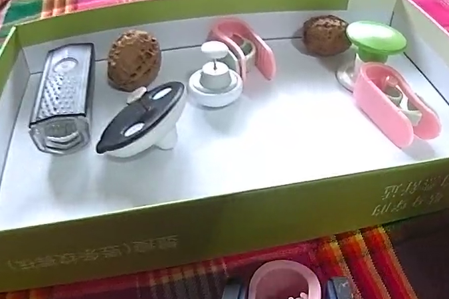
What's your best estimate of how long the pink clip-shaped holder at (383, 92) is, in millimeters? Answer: 48 mm
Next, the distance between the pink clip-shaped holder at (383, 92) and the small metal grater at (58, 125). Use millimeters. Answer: 155 mm
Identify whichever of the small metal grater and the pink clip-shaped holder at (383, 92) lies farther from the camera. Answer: the pink clip-shaped holder
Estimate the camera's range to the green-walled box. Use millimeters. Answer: 177 mm
